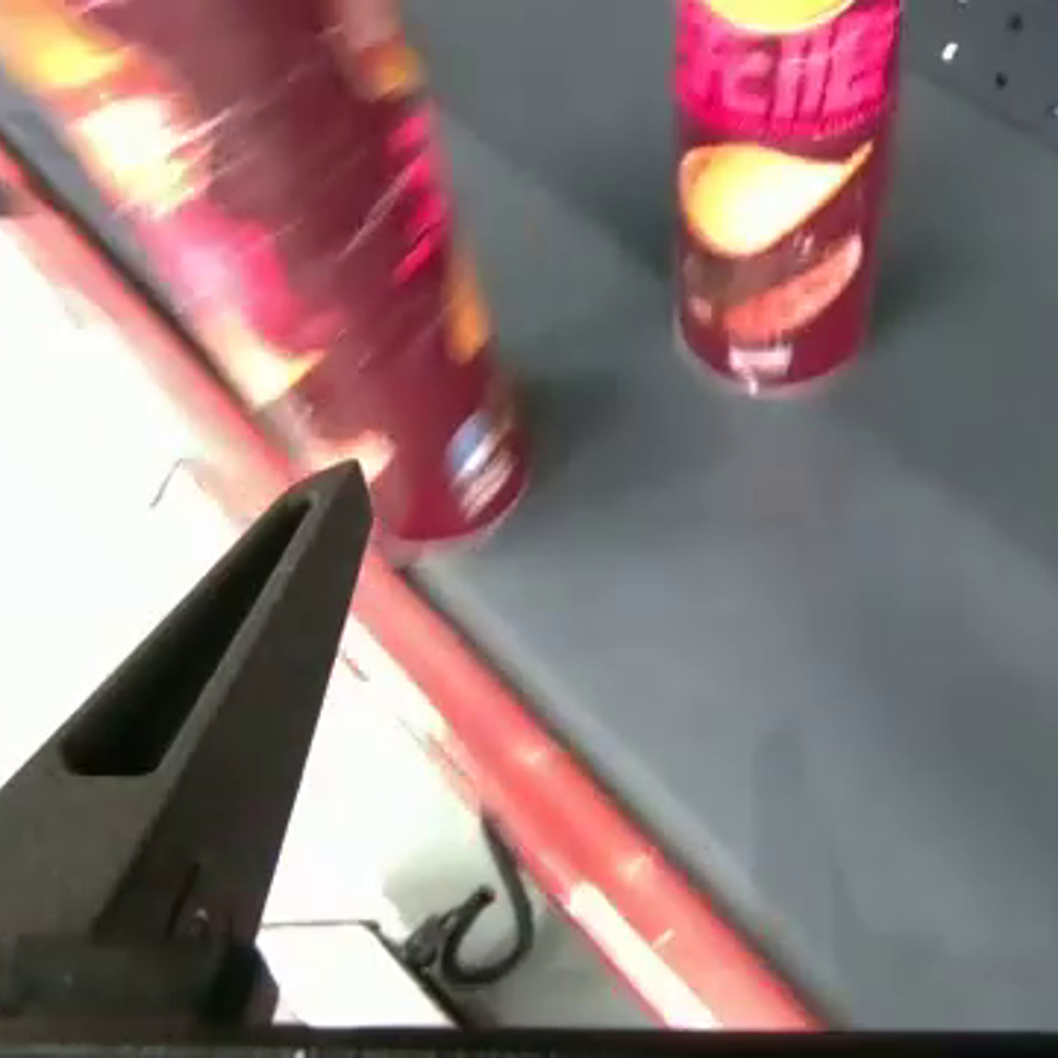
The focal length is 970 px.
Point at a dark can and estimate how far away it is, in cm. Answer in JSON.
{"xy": [786, 60], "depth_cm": 21.6}
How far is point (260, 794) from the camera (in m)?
0.090
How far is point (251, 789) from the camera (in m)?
0.089
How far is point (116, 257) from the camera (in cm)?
38.9
